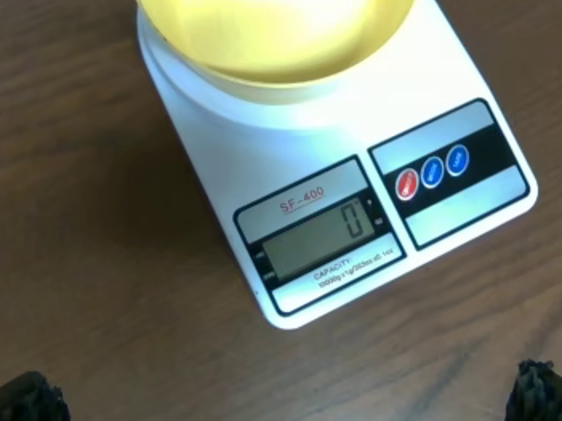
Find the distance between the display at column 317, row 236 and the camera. 248 millimeters.
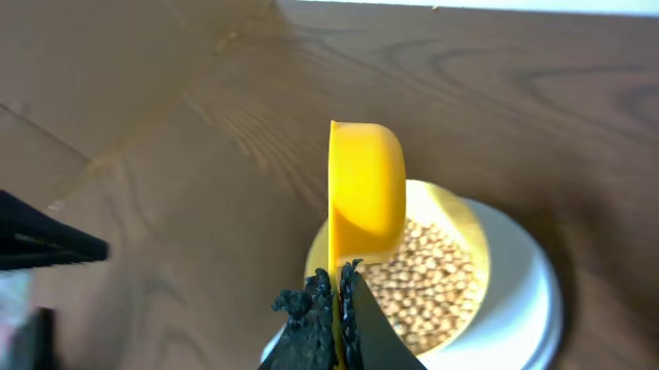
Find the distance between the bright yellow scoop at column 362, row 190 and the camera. 98 millimeters.
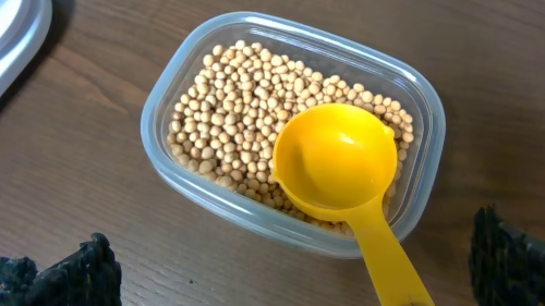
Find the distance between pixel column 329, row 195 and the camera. 203 millimeters.
